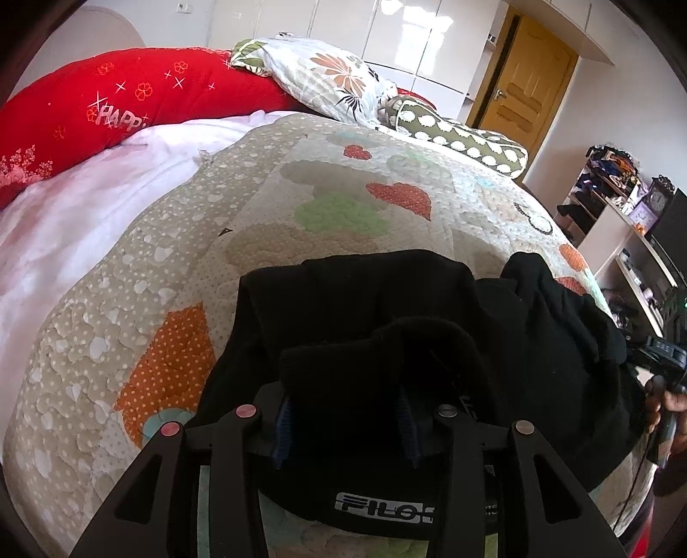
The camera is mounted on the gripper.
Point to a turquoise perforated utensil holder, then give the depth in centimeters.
I don't see any turquoise perforated utensil holder in this image.

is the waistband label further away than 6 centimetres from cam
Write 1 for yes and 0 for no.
1

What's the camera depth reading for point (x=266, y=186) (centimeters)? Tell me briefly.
Approximately 29.6 centimetres.

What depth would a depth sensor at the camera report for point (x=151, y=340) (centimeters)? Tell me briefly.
It's roughly 14.4 centimetres from the lens.

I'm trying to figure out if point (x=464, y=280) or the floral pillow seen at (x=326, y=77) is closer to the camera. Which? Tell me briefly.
Point (x=464, y=280) sits closer.

